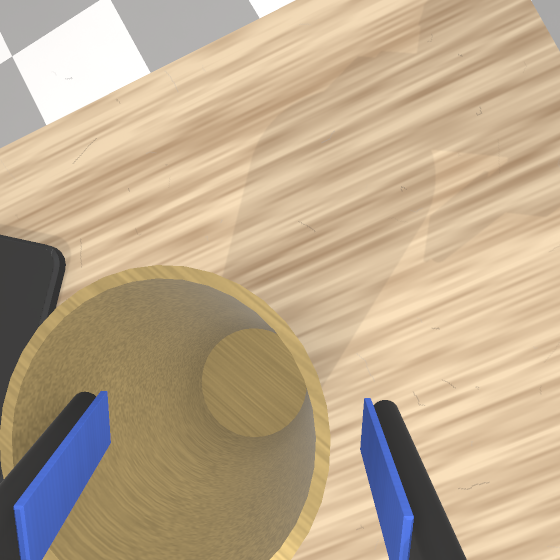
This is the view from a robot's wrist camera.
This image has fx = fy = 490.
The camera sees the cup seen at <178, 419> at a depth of 184 millimetres.
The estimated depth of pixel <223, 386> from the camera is 210 millimetres.
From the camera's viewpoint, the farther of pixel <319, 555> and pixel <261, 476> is pixel <319, 555>.
